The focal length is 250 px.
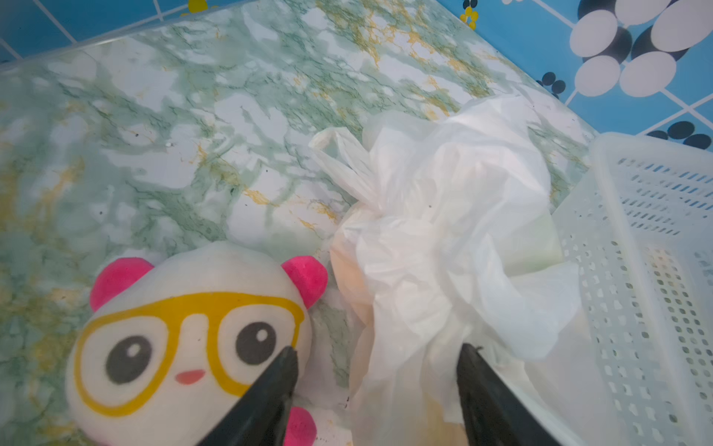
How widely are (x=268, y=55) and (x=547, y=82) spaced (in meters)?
0.46

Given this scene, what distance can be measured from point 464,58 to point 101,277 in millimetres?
494

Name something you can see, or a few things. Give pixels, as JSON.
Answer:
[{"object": "knot", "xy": [376, 210]}]

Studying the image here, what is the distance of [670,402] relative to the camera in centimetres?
16.0

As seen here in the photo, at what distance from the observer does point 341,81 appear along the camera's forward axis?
13.18 inches

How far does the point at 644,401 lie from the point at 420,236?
226 mm

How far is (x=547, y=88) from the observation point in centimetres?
44.7

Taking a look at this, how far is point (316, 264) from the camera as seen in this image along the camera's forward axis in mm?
200

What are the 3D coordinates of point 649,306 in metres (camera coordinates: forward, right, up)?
(0.158, 0.175, -0.054)

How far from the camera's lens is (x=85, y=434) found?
116mm

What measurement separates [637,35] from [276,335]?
0.55 m

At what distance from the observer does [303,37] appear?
14.03 inches

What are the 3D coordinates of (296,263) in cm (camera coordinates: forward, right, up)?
(19.4, -6.2, -3.5)

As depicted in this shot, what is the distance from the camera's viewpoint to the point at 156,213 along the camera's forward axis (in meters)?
0.23

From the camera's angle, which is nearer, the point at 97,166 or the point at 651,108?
the point at 97,166

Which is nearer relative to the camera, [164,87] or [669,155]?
[669,155]

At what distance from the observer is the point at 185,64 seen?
0.30 metres

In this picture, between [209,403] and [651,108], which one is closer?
[209,403]
